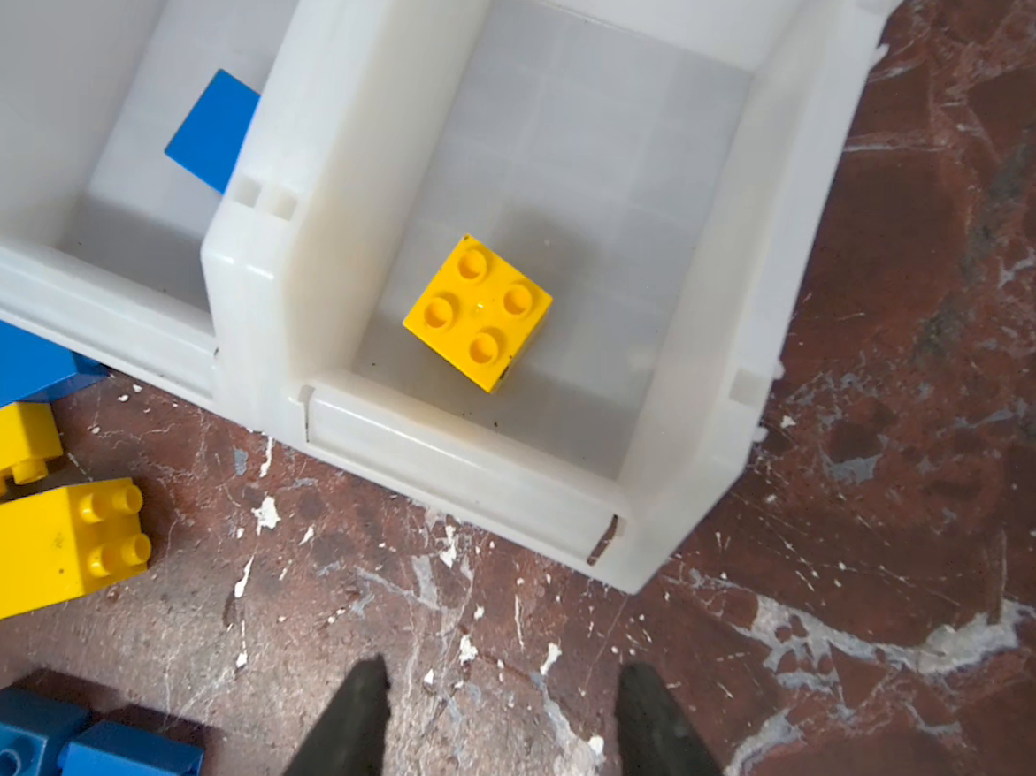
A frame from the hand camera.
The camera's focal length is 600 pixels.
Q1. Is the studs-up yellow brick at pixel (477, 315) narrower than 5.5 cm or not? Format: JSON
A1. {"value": true}

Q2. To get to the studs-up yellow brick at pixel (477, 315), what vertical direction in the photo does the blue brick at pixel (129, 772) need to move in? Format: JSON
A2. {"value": "up"}

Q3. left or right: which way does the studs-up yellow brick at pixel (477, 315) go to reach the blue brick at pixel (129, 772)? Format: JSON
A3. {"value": "left"}

